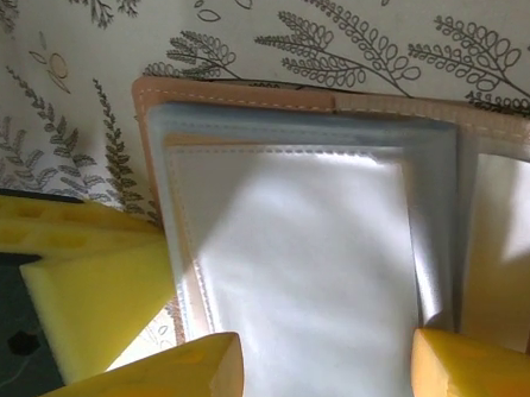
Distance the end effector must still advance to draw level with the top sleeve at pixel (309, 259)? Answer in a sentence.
Projected onto the approach axis, the distance from the fingertips to the top sleeve at pixel (309, 259) comes to 1.1 centimetres.
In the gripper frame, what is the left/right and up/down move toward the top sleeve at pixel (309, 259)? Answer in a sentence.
Relative to where the gripper currently aims, the top sleeve at pixel (309, 259) lies 0.4 centimetres left and 1.5 centimetres up.
